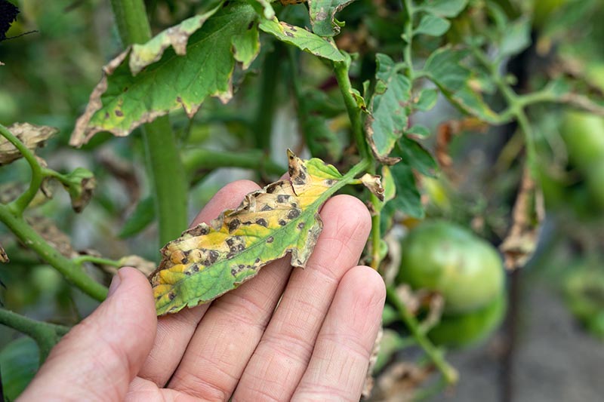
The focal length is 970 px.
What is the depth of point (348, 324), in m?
0.345
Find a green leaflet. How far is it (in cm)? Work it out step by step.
Location: (247, 237)
Edges: (155, 298), (357, 165)
Size in the image = sqrt((357 - 155)^2 + (298 - 165)^2) = 242 px
Real size ≈ 8.2 cm
Distance from the camera = focal length * real size / size in the image = 970 * 8.2 / 242 = 32.9 cm
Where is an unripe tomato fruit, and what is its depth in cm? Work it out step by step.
Location: (451, 265)
Edges: (403, 240), (501, 291)
Size in the image = sqrt((501 - 403)^2 + (291 - 240)^2) = 110 px
Real size ≈ 5.8 cm
Distance from the camera = focal length * real size / size in the image = 970 * 5.8 / 110 = 51.1 cm
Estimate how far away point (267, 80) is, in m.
0.473
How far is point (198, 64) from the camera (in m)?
0.321
